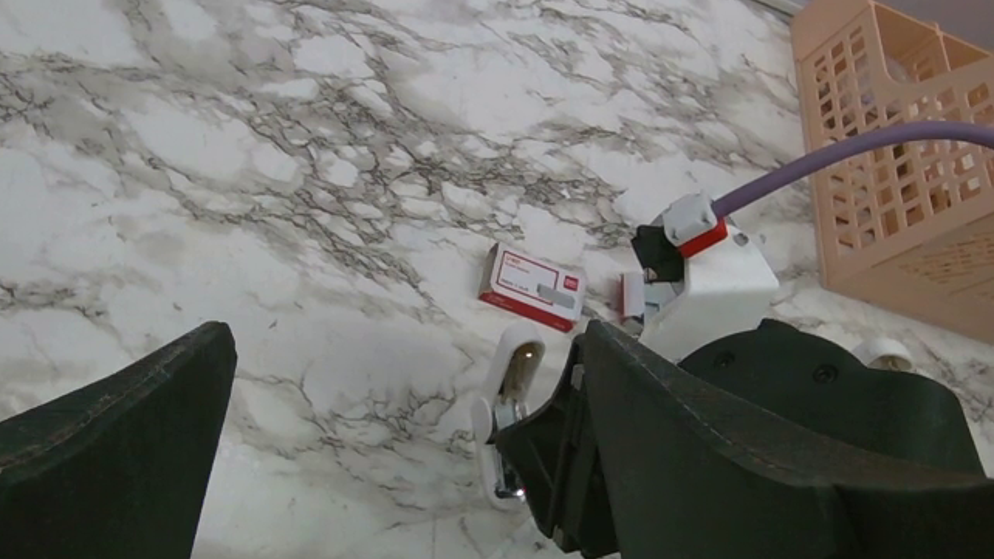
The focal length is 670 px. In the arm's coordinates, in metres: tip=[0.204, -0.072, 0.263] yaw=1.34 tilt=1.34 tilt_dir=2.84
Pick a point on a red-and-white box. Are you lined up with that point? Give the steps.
Red-and-white box: at (536, 290)
Going straight down, the gripper lands at: (281, 482)
Offset right in the picture ≈ 0.153 m
Offset up in the picture ≈ 0.126 m
Picture right, in the arm's axes = (cos(yaw), sin(yaw)) = (cos(1.34), sin(1.34)) = (0.229, 0.973)
Picture up, in the arm's axes = (-sin(yaw), cos(yaw)) = (-0.973, 0.229)
Move = offset right · picture right + offset up · picture up = 0.153 · (0.229, 0.973) + 0.126 · (-0.973, 0.229) = (-0.088, 0.178) m
Target = tip + move = (0.204, -0.072) + (-0.088, 0.178) = (0.116, 0.106) m
Length of the move = √((-0.088)² + 0.178²) = 0.199 m
Lined up (within 0.02 m)? 0.199 ≥ 0.02, so no
